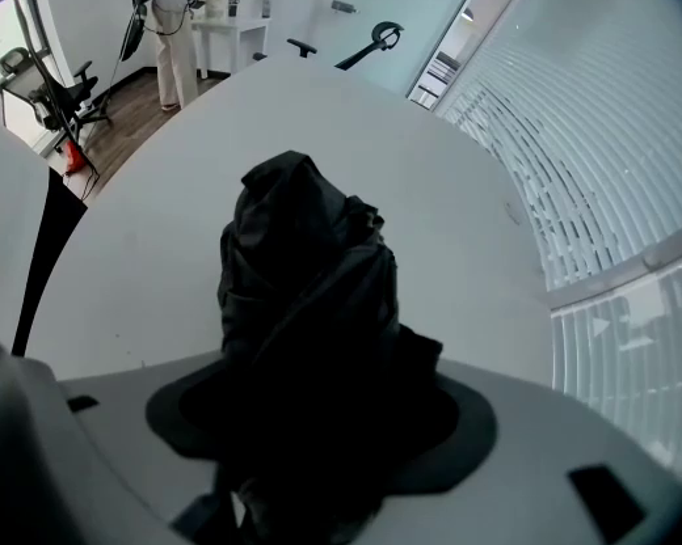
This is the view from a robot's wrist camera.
<question>is the table @ (160, 195) closer than 8.2 cm to the camera
A) Yes
B) No</question>
<answer>B) No</answer>
<question>Give the depth of the surface at (177, 254) relative to the camera.
A) 21.3 cm
B) 9.8 cm
C) 46.5 cm
D) 101.4 cm</question>
<answer>B) 9.8 cm</answer>
<question>Distance of the surface at (416, 219) from camera < 30 cm?
A) Yes
B) No</question>
<answer>A) Yes</answer>
<question>depth from camera for the surface at (361, 135)
A) 20.1 cm
B) 31.0 cm</question>
<answer>A) 20.1 cm</answer>
<question>how far between the table @ (160, 195) and the surface at (259, 102)
A) 3.5 cm
B) 16.0 cm
C) 1.6 cm
D) 7.5 cm</question>
<answer>B) 16.0 cm</answer>
